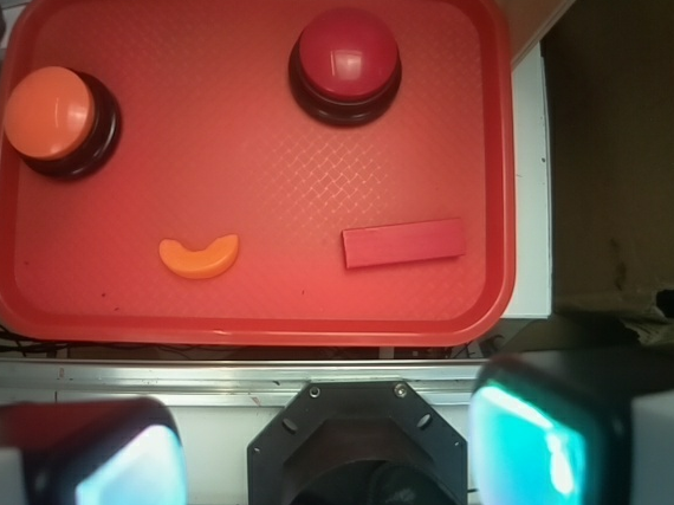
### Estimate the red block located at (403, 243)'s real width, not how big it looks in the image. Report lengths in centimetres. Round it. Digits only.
3

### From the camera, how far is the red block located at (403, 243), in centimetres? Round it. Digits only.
29

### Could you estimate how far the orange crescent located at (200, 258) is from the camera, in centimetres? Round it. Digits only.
28

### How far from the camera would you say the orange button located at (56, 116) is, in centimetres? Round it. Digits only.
26

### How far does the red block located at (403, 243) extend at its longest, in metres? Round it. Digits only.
0.09

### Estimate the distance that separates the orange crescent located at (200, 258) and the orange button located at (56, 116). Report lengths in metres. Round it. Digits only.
0.14

